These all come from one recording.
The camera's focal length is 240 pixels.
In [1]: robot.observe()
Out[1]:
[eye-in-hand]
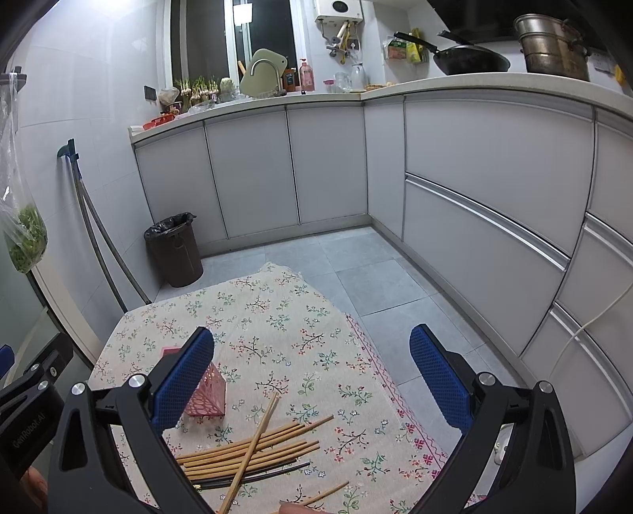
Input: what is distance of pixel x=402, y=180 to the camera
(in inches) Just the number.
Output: 36.9
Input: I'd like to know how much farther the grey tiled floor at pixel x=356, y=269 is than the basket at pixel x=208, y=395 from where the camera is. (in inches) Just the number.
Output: 31.3
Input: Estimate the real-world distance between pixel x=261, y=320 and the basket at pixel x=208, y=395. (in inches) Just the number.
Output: 8.3
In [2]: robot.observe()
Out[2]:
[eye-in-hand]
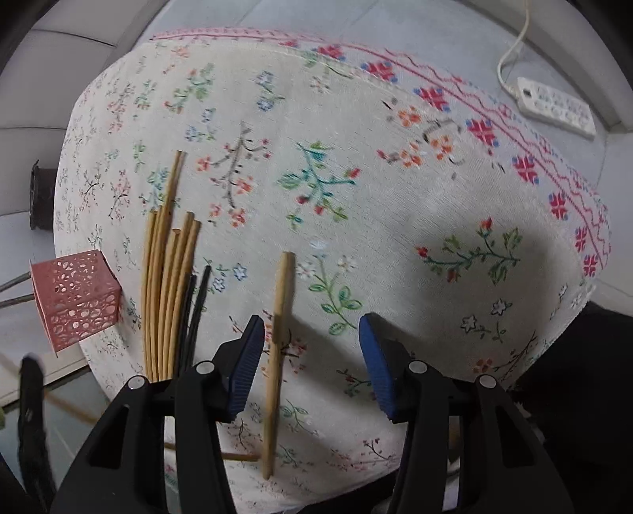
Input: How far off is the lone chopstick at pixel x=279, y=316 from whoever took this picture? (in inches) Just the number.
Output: 5.3
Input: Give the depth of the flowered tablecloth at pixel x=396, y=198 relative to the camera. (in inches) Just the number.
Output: 4.0
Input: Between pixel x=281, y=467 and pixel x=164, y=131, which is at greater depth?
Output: pixel x=281, y=467
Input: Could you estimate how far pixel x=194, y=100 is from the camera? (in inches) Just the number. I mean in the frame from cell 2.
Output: 4.9
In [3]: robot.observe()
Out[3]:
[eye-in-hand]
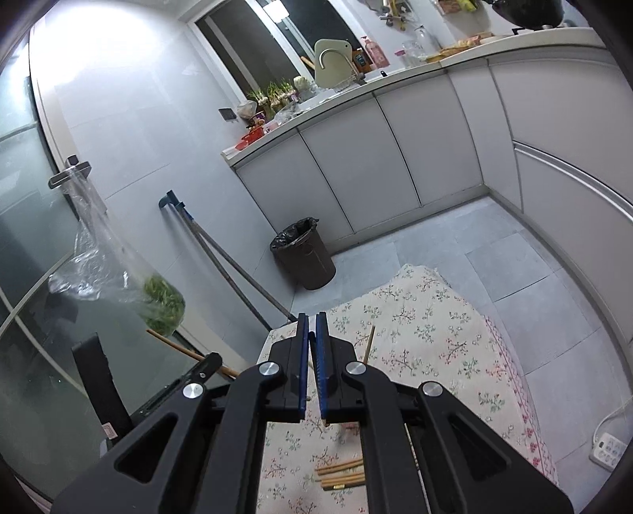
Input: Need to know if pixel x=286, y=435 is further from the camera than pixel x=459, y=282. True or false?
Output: False
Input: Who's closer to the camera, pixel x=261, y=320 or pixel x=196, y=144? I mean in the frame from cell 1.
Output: pixel x=261, y=320
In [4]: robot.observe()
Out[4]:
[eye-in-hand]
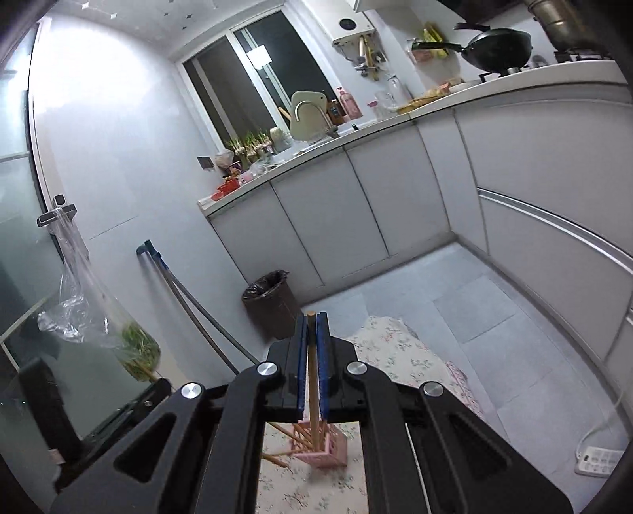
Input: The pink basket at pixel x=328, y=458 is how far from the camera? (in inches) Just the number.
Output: 12.4
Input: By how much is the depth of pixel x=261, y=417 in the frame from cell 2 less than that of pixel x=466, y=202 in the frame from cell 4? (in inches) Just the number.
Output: 29.5
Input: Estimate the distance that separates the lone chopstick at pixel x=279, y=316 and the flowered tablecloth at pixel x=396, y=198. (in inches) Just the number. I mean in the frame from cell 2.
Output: 3.4
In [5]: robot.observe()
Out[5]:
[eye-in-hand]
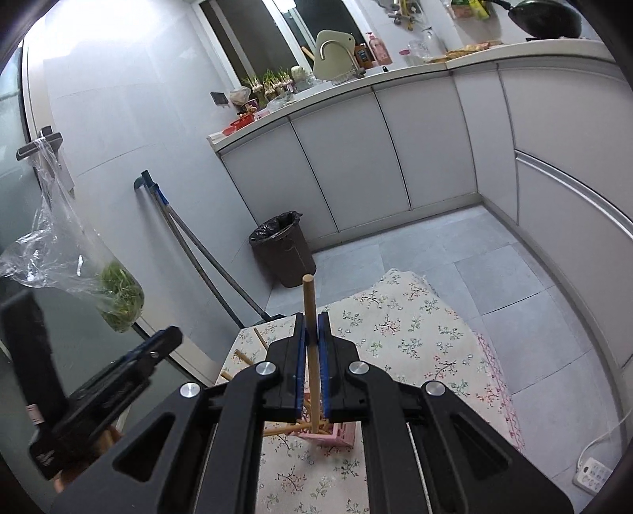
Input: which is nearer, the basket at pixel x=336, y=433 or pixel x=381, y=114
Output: basket at pixel x=336, y=433
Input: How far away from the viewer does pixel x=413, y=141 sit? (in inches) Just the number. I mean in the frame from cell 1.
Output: 30.6
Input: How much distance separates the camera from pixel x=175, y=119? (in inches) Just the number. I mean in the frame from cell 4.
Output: 47.2
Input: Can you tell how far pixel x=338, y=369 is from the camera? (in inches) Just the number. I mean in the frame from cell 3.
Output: 3.2
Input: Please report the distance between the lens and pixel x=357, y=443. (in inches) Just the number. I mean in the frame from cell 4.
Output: 14.7
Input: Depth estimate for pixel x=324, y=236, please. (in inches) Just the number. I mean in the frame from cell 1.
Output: 54.2
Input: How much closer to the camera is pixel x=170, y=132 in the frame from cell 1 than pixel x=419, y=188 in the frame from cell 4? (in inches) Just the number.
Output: 9.0
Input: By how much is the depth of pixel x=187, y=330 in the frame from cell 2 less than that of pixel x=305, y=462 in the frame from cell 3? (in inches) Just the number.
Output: 7.2
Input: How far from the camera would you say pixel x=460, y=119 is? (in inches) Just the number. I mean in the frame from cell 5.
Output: 33.2
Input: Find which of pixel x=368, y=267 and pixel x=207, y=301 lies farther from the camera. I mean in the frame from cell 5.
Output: pixel x=368, y=267
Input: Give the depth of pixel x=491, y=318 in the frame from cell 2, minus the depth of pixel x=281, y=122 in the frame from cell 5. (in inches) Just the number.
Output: -34.6
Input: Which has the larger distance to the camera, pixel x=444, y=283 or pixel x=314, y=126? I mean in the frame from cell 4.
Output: pixel x=314, y=126
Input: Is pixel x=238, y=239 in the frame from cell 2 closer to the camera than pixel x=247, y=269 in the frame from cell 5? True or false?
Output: True
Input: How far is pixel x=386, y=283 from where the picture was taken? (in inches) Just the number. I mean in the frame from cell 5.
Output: 22.4
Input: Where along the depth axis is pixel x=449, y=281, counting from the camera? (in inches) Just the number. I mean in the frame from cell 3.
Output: 33.4
